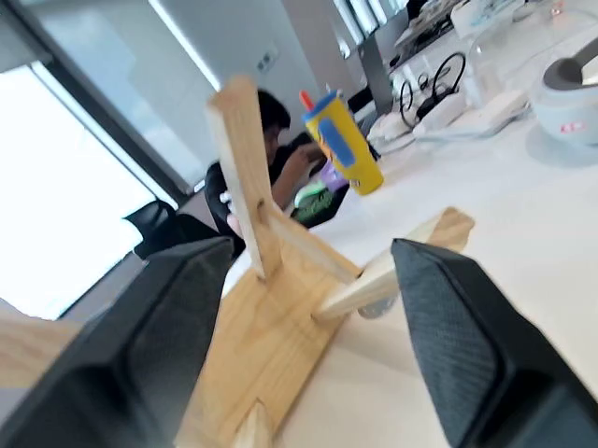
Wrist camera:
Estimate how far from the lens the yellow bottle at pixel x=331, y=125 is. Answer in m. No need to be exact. 0.54 metres
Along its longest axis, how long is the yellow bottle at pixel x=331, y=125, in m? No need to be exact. 0.21 metres
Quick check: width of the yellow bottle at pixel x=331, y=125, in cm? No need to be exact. 8 centimetres
